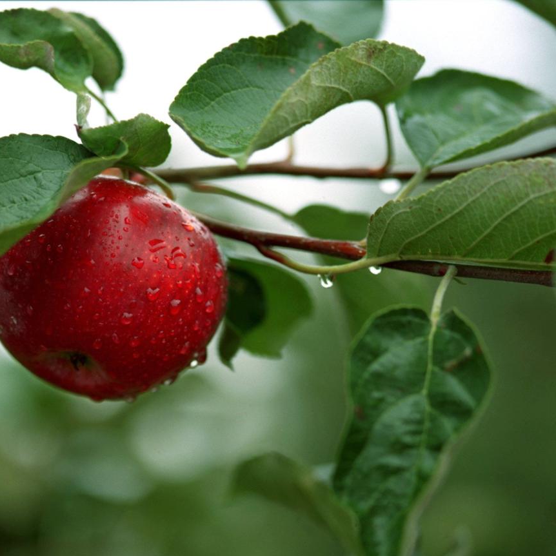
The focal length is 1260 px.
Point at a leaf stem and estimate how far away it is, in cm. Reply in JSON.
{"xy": [324, 269], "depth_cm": 37.8}
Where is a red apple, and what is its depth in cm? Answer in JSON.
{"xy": [109, 293], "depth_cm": 36.6}
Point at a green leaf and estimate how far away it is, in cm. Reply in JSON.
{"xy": [404, 427], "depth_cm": 39.7}
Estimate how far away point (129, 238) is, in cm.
36.6
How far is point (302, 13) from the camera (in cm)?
48.1
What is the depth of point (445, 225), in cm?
36.0
